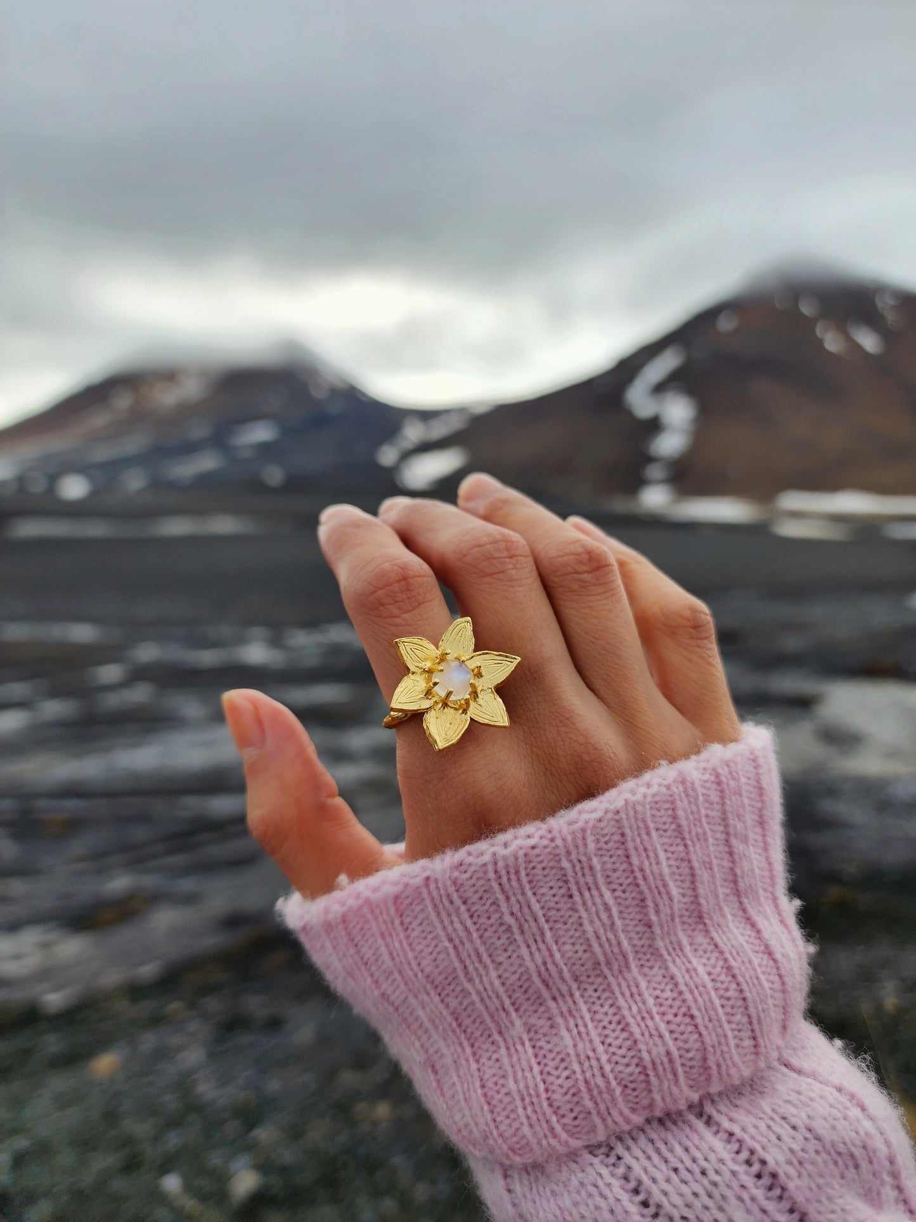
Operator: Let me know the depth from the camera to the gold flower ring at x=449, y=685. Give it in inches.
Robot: From where the picture was taken, the gold flower ring at x=449, y=685 is about 7.7 in away.
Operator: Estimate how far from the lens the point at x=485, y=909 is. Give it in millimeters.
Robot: The distance from the camera to the point at x=485, y=909 is 177 mm.
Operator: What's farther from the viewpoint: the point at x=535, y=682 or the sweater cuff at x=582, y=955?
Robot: Of the point at x=535, y=682 and the sweater cuff at x=582, y=955, the one with the larger depth is the point at x=535, y=682.
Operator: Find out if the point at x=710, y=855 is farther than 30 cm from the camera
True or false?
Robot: false
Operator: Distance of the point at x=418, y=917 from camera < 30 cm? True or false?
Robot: true
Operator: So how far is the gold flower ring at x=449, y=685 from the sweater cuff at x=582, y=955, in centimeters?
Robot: The vector from the gold flower ring at x=449, y=685 to the sweater cuff at x=582, y=955 has a length of 6.8 cm.
